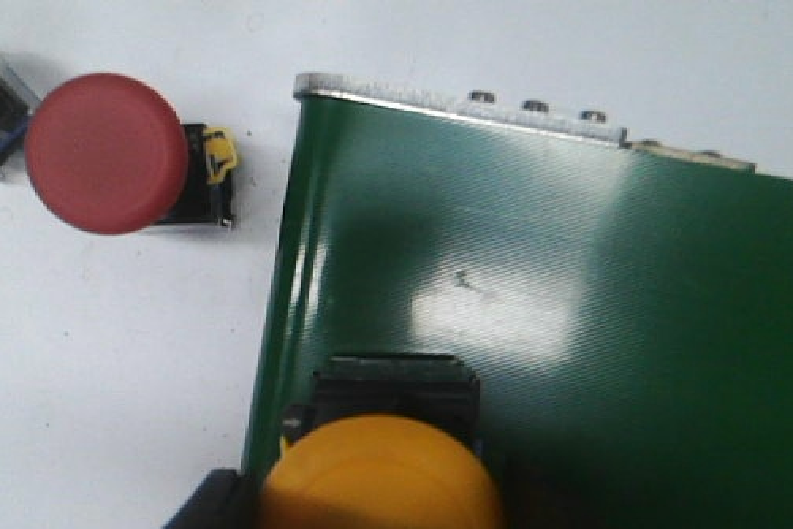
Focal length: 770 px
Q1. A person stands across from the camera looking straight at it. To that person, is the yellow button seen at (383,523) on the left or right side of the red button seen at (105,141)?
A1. left

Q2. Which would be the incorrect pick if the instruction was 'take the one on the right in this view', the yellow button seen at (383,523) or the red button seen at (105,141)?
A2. the red button

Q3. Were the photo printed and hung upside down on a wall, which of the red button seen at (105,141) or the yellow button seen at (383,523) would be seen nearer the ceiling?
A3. the yellow button

